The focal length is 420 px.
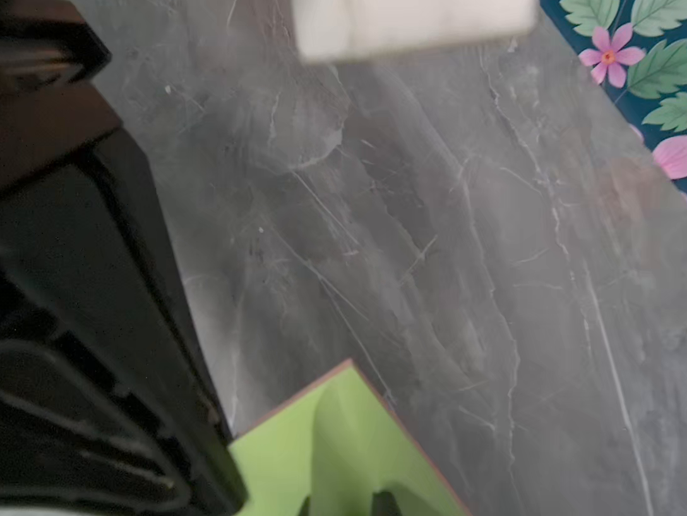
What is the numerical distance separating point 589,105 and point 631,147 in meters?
0.059

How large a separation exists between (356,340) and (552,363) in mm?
153

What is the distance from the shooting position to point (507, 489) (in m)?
0.266

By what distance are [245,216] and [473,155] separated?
19.9cm

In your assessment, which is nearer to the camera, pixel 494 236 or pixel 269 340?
pixel 269 340

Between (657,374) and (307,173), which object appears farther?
(657,374)

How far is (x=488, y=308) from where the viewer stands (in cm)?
31.0

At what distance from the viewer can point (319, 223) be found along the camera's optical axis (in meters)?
0.288

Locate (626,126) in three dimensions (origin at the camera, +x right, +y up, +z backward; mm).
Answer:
(293, 125, -450)

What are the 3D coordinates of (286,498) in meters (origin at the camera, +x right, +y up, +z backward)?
(-0.013, -0.052, -0.097)

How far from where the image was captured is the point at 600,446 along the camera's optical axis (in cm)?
30.1

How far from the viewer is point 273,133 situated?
30.0cm

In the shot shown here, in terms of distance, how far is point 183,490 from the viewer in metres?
0.087

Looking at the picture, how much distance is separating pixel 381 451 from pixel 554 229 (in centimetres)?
32.1

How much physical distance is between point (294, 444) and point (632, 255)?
396 millimetres

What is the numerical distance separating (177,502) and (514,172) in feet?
1.160

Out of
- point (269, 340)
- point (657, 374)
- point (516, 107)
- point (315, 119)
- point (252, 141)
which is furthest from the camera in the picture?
point (516, 107)

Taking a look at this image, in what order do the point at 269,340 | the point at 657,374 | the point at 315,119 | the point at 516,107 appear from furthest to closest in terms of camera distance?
the point at 516,107 > the point at 657,374 > the point at 315,119 > the point at 269,340

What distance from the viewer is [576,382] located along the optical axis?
31.3 cm

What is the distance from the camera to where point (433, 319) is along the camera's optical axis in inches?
11.48

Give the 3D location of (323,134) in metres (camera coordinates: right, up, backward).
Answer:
(-0.014, 0.084, -0.314)

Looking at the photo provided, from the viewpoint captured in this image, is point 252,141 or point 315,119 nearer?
point 252,141

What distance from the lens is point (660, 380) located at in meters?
0.342
